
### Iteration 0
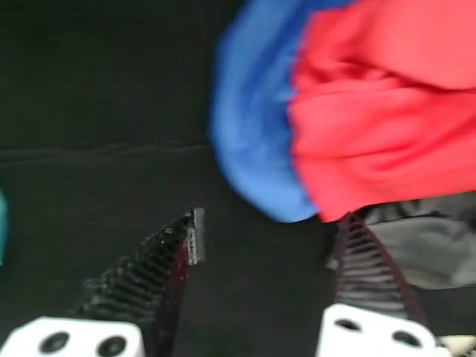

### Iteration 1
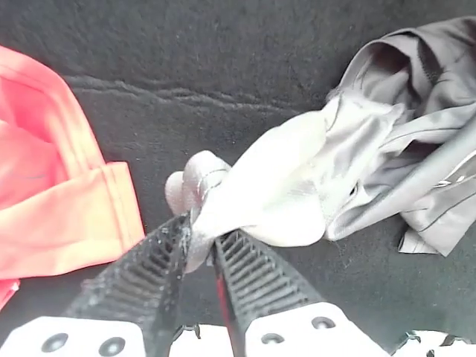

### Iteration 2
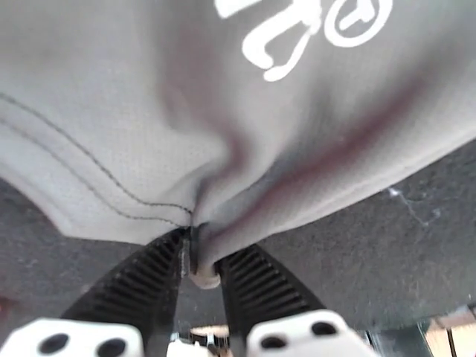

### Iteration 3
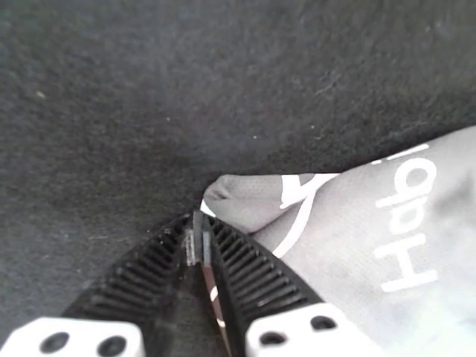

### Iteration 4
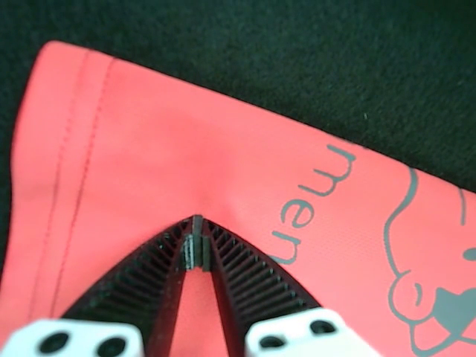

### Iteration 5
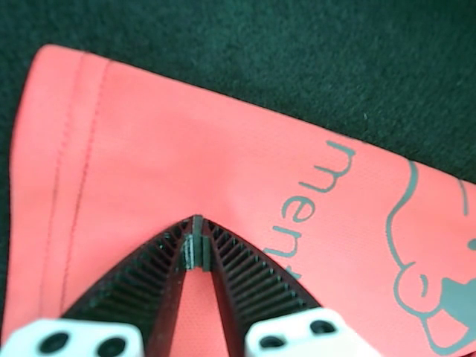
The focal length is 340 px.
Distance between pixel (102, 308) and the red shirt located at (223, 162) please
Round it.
3 inches.
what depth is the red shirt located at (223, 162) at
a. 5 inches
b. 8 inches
a
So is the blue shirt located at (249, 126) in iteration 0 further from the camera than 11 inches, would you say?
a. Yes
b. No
b
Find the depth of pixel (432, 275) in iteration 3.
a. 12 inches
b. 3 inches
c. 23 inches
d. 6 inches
d
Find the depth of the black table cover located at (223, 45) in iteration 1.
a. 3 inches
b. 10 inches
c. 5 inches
b
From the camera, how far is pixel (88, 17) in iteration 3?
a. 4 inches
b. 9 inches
a
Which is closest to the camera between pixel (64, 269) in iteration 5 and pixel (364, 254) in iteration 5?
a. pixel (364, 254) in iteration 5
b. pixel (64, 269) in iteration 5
b
